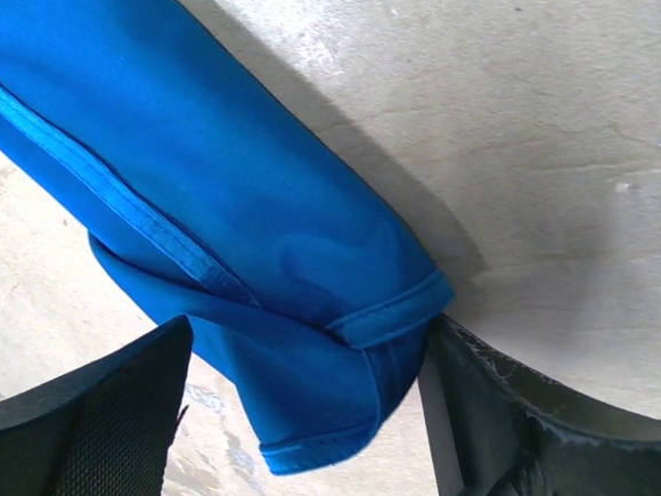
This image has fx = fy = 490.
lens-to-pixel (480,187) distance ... 0.125m.
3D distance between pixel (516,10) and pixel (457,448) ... 0.102m.
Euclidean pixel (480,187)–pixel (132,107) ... 0.095m.
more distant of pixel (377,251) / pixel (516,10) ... Pixel (377,251).
